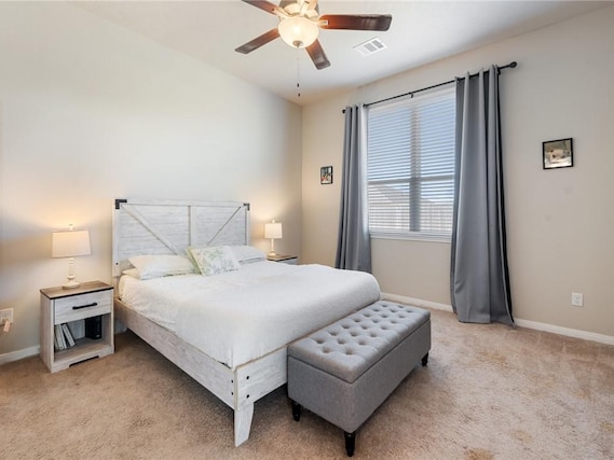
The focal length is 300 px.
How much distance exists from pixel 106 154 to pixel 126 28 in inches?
52.4

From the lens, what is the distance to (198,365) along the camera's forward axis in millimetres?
1841

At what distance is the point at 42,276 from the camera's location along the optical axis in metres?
2.62

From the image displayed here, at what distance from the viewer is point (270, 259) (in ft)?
13.7

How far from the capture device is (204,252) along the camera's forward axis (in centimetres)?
313

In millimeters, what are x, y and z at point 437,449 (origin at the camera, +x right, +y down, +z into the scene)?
(669, 1126, 1504)

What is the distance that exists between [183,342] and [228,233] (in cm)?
215

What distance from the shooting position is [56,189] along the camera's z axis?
2.68 m

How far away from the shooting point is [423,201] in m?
3.93

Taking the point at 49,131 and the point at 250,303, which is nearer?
the point at 250,303

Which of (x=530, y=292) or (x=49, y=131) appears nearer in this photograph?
(x=49, y=131)

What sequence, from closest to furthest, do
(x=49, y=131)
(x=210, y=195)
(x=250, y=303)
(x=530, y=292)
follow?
(x=250, y=303) < (x=49, y=131) < (x=530, y=292) < (x=210, y=195)

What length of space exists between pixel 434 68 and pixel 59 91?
4.05 metres

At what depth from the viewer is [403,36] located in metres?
3.11

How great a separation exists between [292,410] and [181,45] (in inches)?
149

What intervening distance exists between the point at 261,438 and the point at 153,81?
357 cm

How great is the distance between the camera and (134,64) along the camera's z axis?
3140mm

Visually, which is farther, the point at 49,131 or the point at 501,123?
the point at 501,123

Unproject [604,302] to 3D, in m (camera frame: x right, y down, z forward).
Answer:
(2.80, 0.68, 2.74)

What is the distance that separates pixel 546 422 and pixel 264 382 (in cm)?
164

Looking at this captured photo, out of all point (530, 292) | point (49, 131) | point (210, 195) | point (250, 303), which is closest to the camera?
point (250, 303)

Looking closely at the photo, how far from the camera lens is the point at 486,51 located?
335 cm

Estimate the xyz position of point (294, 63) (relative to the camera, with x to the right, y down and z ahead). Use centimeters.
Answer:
(-16, -208, 369)
